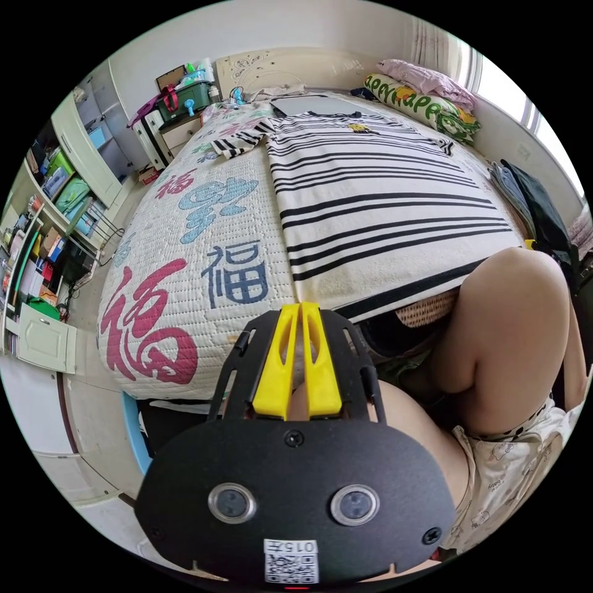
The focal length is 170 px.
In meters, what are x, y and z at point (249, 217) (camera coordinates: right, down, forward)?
(-0.088, -0.157, 0.290)

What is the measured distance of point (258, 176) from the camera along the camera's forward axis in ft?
1.13

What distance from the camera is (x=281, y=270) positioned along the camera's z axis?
24.4 cm

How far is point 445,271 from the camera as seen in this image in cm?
21.9

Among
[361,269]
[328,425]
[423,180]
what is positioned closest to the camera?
[328,425]

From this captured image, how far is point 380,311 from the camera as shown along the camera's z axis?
0.708 ft

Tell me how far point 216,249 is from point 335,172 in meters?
0.29

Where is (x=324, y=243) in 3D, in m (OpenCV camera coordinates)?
(0.040, -0.089, 0.250)

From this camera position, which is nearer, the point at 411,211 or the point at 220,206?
the point at 411,211

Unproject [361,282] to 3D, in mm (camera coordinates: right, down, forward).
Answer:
(85, -27, 222)

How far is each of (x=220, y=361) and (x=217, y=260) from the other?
6.02 inches

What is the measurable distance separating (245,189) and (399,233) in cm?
33.0

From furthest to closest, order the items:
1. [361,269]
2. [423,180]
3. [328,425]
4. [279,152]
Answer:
[279,152], [423,180], [361,269], [328,425]

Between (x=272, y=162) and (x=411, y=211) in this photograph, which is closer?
(x=411, y=211)

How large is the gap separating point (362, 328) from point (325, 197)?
239 mm

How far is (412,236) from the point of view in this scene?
23.7cm

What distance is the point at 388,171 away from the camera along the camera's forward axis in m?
0.30

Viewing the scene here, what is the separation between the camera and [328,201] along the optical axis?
0.28m

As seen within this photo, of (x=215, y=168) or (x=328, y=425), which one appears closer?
(x=328, y=425)

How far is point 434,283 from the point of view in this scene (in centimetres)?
21.9

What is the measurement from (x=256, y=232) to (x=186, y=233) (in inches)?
5.87

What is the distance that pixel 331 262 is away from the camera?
0.24 meters

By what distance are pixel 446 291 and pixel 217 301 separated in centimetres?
36.6
